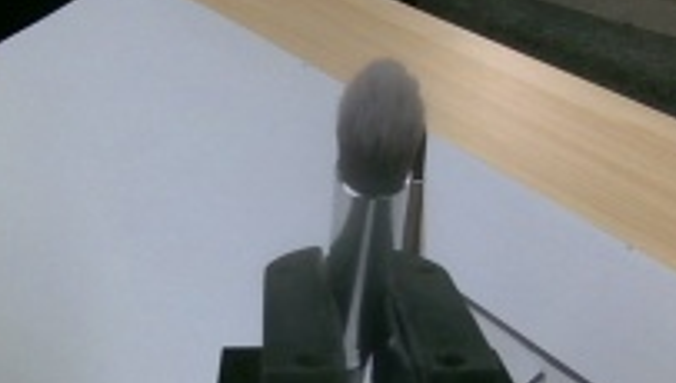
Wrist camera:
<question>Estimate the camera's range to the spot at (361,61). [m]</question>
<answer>~0.446 m</answer>
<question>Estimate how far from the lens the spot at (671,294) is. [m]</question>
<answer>~0.283 m</answer>
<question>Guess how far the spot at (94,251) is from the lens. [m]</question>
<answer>~0.334 m</answer>
